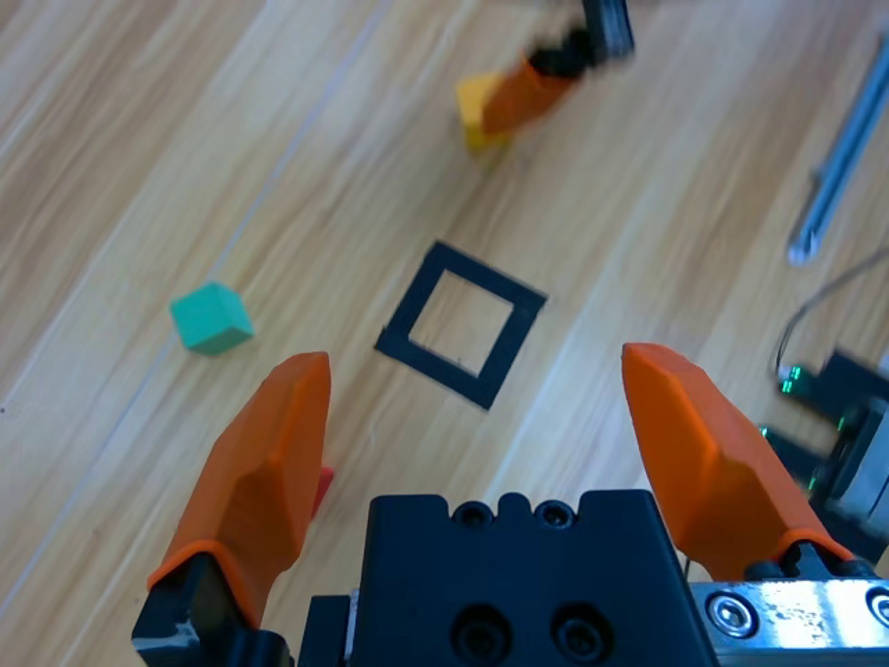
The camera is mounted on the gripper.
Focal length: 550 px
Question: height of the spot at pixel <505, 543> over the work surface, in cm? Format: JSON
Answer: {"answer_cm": 34.3}

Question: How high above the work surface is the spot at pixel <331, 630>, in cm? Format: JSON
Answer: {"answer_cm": 34.5}

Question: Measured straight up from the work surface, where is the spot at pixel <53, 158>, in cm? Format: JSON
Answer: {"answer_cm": 0.0}

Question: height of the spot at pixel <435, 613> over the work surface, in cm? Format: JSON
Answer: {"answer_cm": 35.1}

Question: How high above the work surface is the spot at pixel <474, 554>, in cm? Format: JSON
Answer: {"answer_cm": 34.4}

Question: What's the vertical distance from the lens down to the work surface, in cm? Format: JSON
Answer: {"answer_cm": 42.1}

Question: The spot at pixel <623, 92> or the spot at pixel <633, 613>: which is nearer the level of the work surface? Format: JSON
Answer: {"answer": "spot at pixel <623, 92>"}

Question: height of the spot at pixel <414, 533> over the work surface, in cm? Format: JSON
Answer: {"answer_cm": 34.2}

